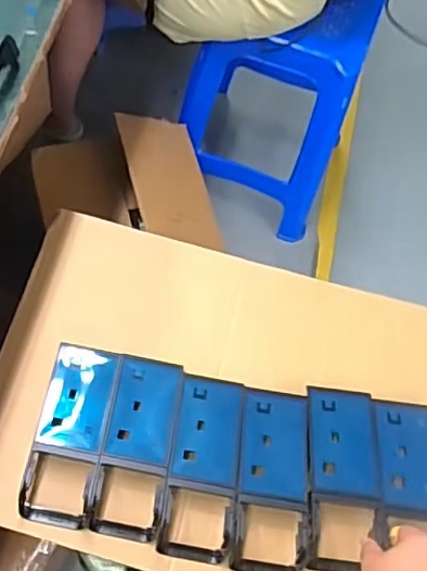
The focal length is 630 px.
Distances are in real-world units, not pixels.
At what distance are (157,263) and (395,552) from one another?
42.9 centimetres

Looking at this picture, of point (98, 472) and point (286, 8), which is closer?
point (98, 472)

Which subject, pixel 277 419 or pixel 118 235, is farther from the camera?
pixel 118 235

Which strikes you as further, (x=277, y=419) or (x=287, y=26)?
(x=287, y=26)

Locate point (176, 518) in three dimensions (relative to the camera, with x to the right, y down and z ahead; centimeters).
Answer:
(-4.1, 26.4, 69.3)

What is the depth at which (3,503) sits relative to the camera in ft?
2.153

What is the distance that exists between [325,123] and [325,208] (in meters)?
0.309

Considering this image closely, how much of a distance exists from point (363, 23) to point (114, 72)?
0.607 m

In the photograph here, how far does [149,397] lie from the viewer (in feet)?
2.409

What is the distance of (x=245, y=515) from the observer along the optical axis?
0.703 m

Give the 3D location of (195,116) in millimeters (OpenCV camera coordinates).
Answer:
(-40, -319, 1284)

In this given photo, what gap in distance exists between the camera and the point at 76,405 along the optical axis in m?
0.716

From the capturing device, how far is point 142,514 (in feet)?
2.196

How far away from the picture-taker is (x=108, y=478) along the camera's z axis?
700 millimetres

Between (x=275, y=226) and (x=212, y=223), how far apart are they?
367mm

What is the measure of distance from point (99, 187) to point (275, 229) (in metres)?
0.467

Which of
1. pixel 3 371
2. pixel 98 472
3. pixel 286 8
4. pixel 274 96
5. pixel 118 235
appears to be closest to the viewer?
pixel 98 472

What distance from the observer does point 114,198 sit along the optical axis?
45.34 inches

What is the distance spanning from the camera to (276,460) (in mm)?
721

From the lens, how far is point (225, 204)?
1.447 m

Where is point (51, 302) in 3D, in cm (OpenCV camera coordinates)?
(-20.2, 2.1, 77.5)

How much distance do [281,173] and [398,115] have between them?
1.432 ft

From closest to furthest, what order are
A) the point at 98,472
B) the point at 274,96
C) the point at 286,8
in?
the point at 98,472 < the point at 286,8 < the point at 274,96
